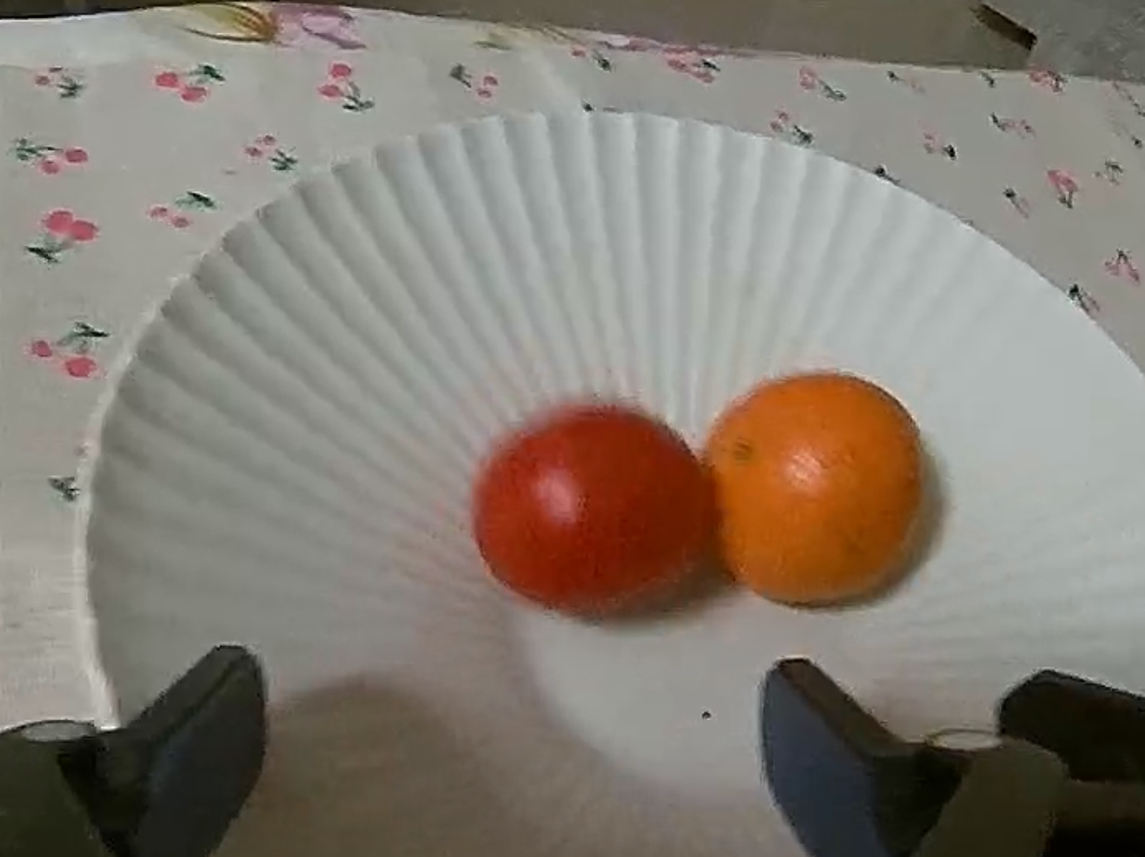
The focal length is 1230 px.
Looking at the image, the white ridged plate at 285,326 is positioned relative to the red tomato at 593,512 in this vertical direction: up.
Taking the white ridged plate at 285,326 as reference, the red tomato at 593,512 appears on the right side in the photo.
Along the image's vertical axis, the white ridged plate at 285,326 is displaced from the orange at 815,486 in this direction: up.
